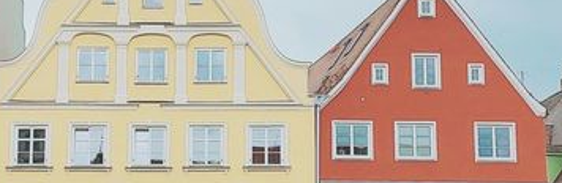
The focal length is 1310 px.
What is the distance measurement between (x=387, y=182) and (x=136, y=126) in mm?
7607

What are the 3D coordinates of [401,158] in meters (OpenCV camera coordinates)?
(3.58, 1.99, 39.65)

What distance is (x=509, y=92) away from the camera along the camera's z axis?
40447 mm

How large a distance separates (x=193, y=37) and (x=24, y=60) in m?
5.04

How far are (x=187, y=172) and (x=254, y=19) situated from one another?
5025 mm

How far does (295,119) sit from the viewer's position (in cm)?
3890

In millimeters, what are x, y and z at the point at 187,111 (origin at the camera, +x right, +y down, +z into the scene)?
(-2763, 584, 38603)

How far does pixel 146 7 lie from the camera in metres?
39.0

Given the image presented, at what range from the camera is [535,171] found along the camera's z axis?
4002 cm

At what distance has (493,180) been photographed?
1567 inches

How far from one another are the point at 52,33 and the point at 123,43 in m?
2.13

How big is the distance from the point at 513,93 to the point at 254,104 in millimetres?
7954

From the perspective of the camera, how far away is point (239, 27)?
128 feet

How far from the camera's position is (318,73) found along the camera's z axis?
4831 centimetres

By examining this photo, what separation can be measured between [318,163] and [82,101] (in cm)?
717

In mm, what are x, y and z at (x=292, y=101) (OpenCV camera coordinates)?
(343, 302, 38965)

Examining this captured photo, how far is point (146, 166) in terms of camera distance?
38.3m

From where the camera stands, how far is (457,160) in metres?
39.8
